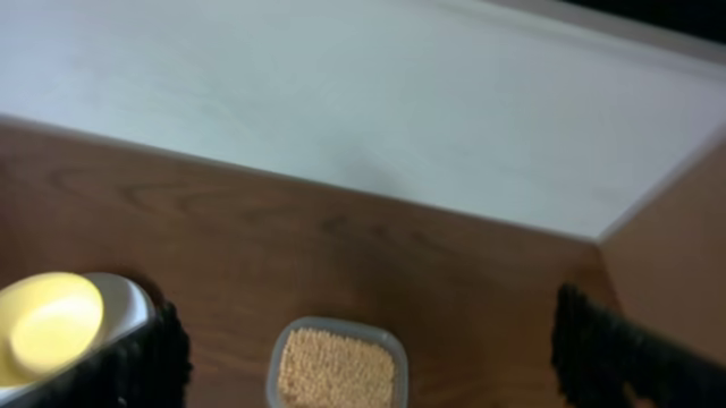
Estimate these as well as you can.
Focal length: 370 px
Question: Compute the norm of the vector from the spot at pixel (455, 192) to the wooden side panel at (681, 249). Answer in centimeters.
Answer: Straight line: 36.3 centimeters.

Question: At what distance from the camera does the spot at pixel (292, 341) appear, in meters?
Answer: 0.436 meters from the camera.

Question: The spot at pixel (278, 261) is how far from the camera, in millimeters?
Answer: 579 millimeters, roughly.

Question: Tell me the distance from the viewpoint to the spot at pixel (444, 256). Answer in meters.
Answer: Roughly 0.651 meters.

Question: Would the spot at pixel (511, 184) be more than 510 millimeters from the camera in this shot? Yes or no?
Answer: Yes.

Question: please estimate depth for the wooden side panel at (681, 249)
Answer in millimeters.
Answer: It's roughly 581 millimeters from the lens.

